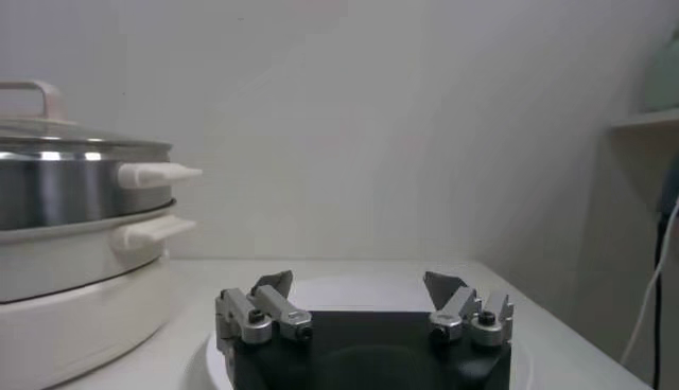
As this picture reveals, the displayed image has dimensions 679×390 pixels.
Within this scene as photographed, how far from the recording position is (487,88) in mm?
677

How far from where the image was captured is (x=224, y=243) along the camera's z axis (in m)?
0.701

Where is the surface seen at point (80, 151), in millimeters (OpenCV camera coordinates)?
(-229, -40, 300)

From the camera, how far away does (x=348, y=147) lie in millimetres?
683

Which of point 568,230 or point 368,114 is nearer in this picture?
point 368,114

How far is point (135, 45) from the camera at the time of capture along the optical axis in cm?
64.3

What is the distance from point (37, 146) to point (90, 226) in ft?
0.249

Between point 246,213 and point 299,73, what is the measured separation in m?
0.291

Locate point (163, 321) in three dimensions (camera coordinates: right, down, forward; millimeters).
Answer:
(-218, 152, 418)

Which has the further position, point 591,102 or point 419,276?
point 591,102

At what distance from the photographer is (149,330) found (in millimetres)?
383

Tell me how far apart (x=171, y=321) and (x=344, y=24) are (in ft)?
1.864

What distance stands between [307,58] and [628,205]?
0.731 m

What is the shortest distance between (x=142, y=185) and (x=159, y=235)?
5.1 cm

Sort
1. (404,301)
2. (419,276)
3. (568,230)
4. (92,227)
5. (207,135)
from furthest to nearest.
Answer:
(568,230) → (207,135) → (419,276) → (404,301) → (92,227)

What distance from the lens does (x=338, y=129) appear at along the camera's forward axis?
677mm

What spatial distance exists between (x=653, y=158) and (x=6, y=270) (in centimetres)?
102.1

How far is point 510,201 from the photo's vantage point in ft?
2.344

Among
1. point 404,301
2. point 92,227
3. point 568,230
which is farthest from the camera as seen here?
point 568,230

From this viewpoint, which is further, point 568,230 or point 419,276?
point 568,230

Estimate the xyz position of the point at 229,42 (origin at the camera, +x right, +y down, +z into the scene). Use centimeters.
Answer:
(-21.3, -28.7, 64.6)

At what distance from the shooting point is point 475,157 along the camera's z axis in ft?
2.287

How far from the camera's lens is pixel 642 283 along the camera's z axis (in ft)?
2.476
